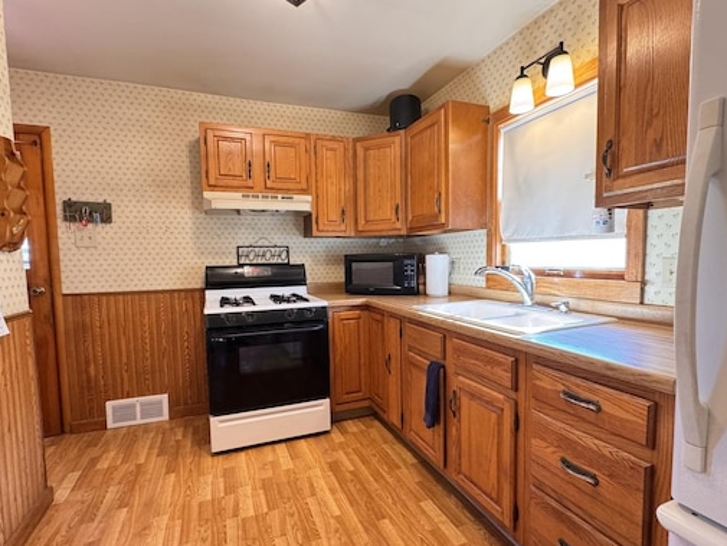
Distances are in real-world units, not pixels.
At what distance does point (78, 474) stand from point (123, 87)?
8.41 ft

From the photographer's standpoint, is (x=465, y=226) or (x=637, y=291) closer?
(x=637, y=291)

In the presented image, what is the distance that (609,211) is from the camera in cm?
182

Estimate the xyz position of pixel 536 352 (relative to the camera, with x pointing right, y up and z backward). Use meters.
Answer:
(0.59, -0.27, -1.30)

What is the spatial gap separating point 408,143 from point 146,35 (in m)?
1.74

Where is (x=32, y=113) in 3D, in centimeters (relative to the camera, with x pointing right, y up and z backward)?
(-223, 107, -256)

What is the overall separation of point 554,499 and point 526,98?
1755 millimetres

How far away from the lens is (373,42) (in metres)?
2.30

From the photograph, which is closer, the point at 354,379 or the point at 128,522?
the point at 128,522

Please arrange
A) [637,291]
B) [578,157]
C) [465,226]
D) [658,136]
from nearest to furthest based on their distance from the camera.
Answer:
1. [658,136]
2. [637,291]
3. [578,157]
4. [465,226]

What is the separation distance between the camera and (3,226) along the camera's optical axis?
159 cm

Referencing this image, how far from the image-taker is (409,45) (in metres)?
2.35

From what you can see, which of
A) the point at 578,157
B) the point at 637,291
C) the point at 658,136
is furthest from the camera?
the point at 578,157

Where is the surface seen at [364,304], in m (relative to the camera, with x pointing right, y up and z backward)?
(0.01, -0.23, -2.73)

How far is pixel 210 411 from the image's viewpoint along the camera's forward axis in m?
2.28

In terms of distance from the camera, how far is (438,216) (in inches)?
99.6

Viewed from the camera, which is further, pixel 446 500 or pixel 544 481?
pixel 446 500

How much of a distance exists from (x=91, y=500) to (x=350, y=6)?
9.29 ft

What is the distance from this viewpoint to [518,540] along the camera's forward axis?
1.42 m

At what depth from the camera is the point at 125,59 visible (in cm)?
243

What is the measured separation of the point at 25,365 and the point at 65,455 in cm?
99

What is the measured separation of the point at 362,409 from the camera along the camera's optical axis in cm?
287

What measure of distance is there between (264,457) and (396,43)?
8.59ft
